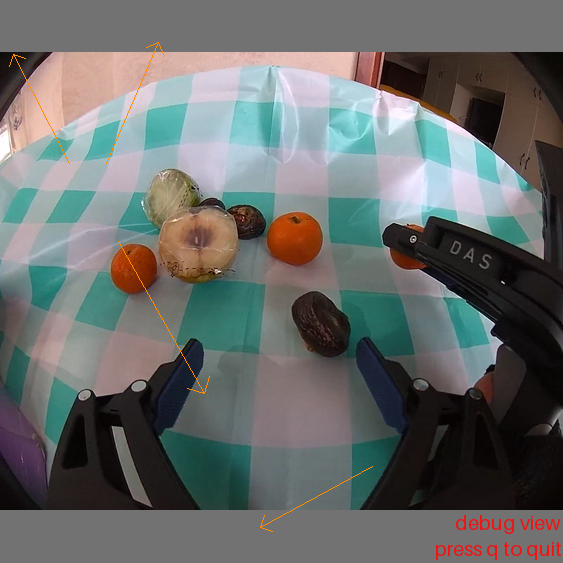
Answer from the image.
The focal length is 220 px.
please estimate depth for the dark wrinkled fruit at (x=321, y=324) 118 mm
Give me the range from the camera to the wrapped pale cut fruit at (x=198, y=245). 146 mm
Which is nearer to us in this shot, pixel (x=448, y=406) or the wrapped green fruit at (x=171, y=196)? pixel (x=448, y=406)
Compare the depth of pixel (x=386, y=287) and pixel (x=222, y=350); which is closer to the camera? pixel (x=222, y=350)
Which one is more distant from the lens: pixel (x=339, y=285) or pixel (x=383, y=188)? pixel (x=383, y=188)
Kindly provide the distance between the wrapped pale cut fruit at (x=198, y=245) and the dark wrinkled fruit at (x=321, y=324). 100 mm
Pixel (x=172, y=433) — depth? 91 mm
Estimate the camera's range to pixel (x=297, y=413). 107 mm
